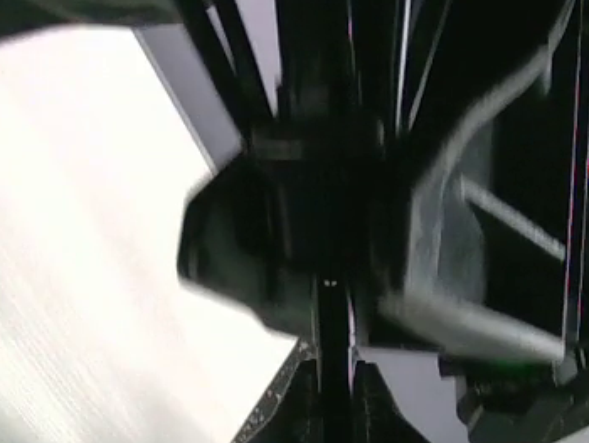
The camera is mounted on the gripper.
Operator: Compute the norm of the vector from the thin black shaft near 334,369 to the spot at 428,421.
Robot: 75.8 cm or so.
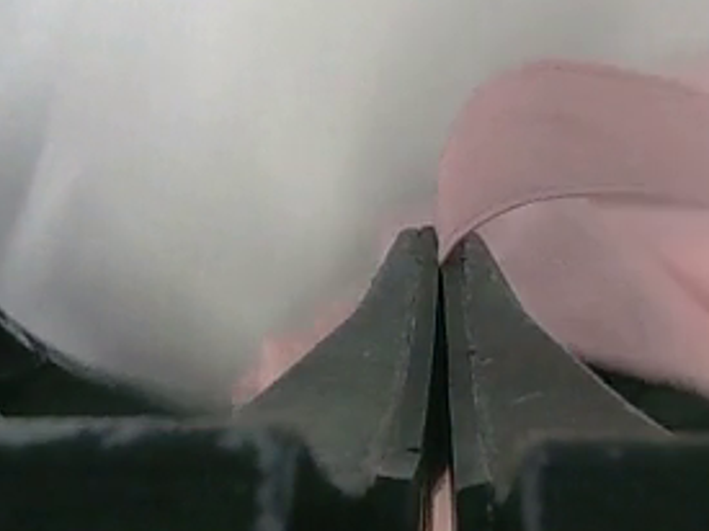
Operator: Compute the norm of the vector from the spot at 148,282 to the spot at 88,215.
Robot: 4.4 cm or so.
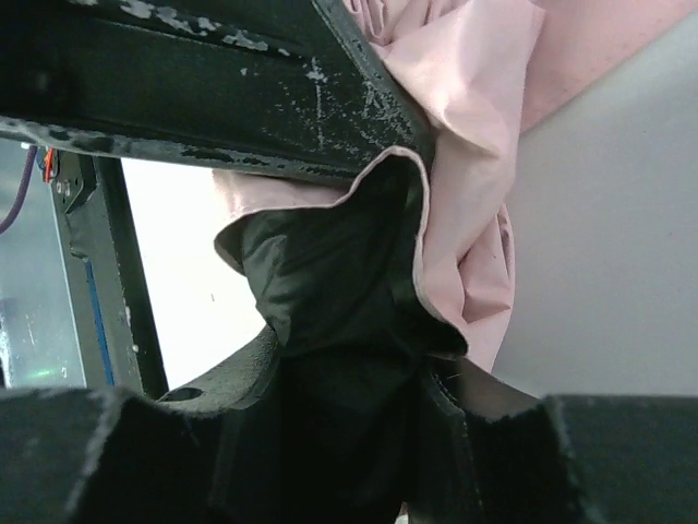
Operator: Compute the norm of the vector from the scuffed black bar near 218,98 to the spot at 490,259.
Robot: 7.7 cm or so.
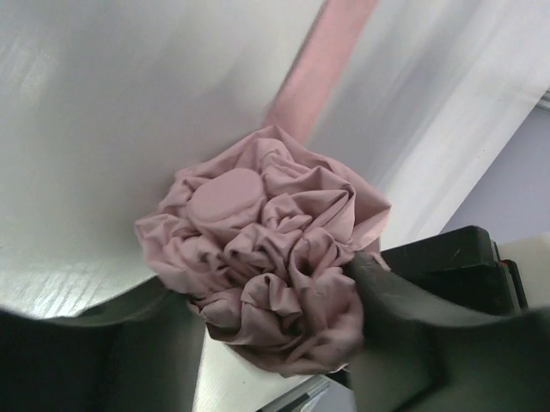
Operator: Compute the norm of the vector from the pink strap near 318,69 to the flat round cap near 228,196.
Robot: 7.3 cm or so.
